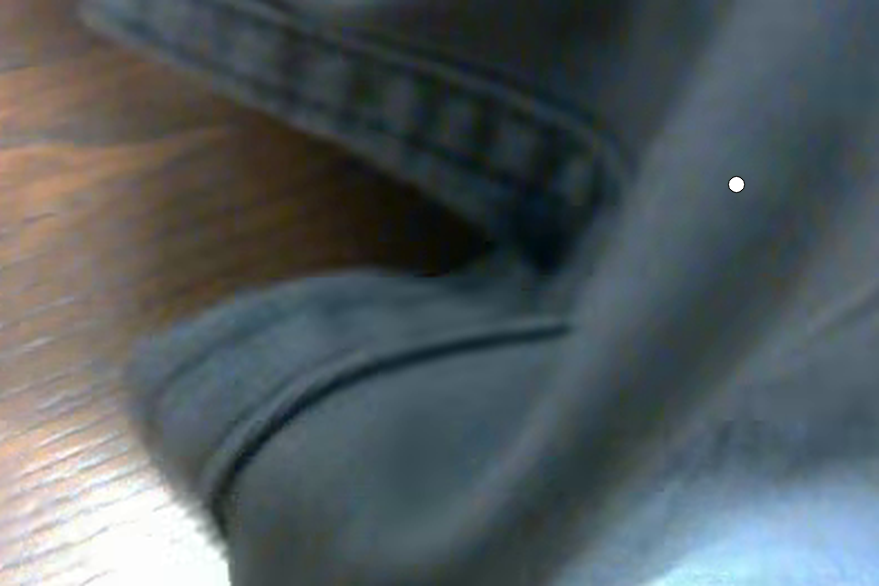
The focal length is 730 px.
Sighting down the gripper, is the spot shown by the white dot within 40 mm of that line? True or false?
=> false
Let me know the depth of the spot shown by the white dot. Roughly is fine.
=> 150 mm
